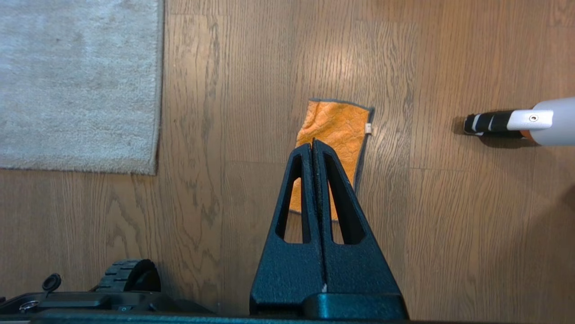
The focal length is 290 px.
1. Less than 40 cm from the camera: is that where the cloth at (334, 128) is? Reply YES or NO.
NO
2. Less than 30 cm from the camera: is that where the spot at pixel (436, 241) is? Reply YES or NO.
NO
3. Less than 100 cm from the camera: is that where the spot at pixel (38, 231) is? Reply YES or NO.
YES
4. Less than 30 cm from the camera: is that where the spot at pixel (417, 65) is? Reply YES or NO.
NO
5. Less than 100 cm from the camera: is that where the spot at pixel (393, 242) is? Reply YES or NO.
YES
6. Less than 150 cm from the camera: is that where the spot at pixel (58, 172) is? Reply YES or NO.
YES
